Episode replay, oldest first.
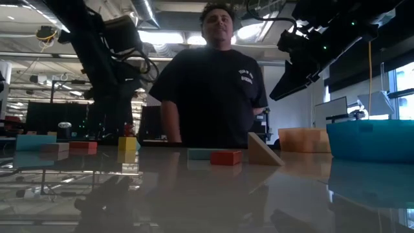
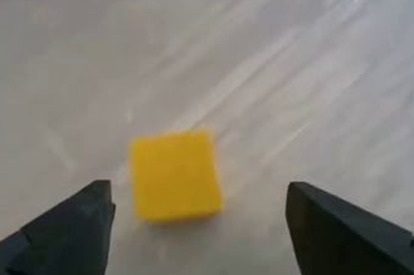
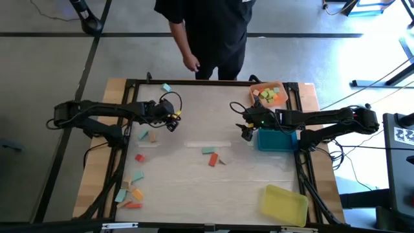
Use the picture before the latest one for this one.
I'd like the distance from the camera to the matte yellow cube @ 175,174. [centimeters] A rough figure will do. 15
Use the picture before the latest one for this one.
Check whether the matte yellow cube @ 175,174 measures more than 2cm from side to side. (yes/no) yes
